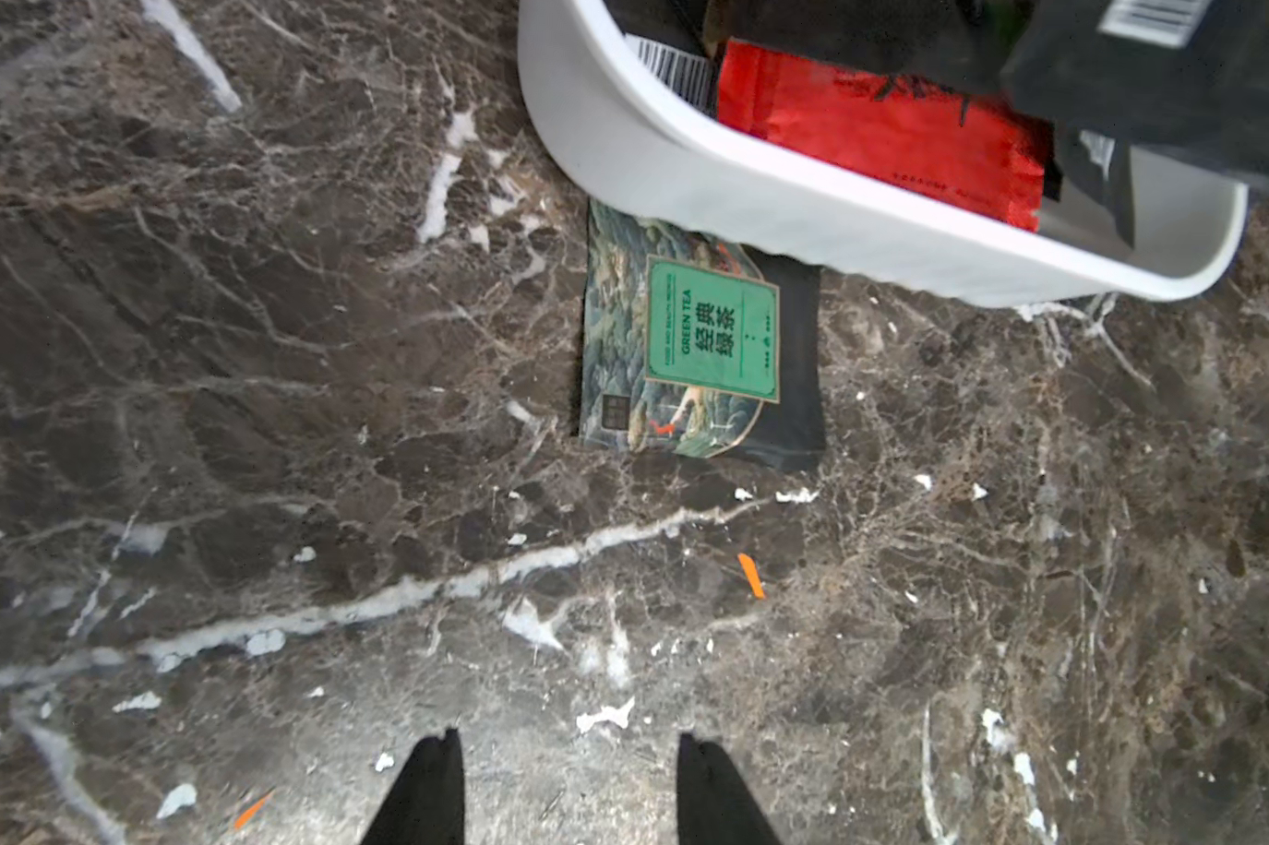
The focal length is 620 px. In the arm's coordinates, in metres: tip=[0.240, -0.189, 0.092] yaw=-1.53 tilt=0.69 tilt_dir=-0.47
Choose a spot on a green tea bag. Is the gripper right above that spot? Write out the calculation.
Green tea bag: pixel (702, 340)
Spot straight below the gripper: (477, 651)
Gap right in the picture ≈ 0.066 m
Gap up in the picture ≈ 0.084 m
Picture right, in the arm's axes = (cos(yaw), sin(yaw)) = (cos(-1.53), sin(-1.53)) = (0.041, -0.999)
Picture up, in the arm's axes = (-sin(yaw), cos(yaw)) = (0.999, 0.041)
Move = gap right · picture right + gap up · picture up = 0.066 · (0.041, -0.999) + 0.084 · (0.999, 0.041) = (0.087, -0.062) m
New position = tip + move = (0.240, -0.189) + (0.087, -0.062) = (0.327, -0.251) m
Length of the move = √(0.087² + (-0.062)²) = 0.107 m
Lined up (within 0.02 m)? 0.107 ≥ 0.02, so no
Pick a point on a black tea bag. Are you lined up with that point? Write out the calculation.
Black tea bag: pixel (1249, 23)
Spot straight below the gripper: (477, 651)
Gap right in the picture ≈ 0.127 m
Gap up in the picture ≈ 0.127 m
Picture right, in the arm's axes = (cos(yaw), sin(yaw)) = (cos(-1.53), sin(-1.53)) = (0.041, -0.999)
Picture up, in the arm's axes = (-sin(yaw), cos(yaw)) = (0.999, 0.041)
Move = gap right · picture right + gap up · picture up = 0.127 · (0.041, -0.999) + 0.127 · (0.999, 0.041) = (0.132, -0.122) m
New position = tip + move = (0.240, -0.189) + (0.132, -0.122) = (0.372, -0.311) m
Length of the move = √(0.132² + (-0.122)²) = 0.180 m
Lined up (within 0.02 m)? 0.180 ≥ 0.02, so no
